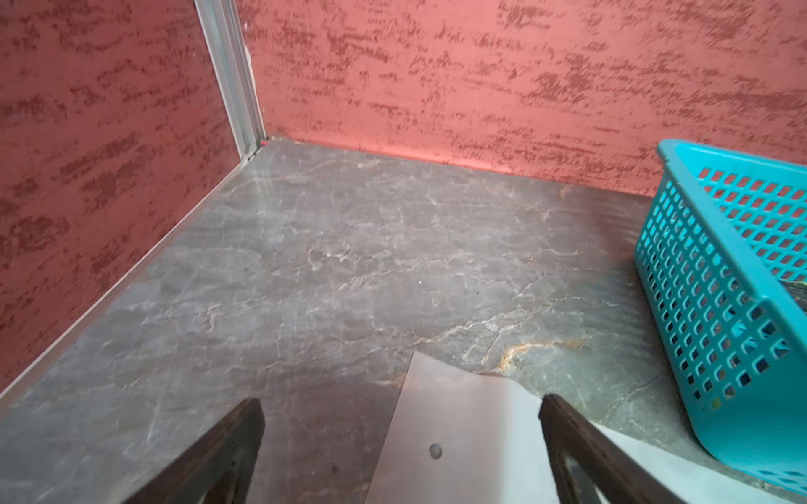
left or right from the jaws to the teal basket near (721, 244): Right.
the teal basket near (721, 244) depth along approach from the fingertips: 8.4 centimeters.
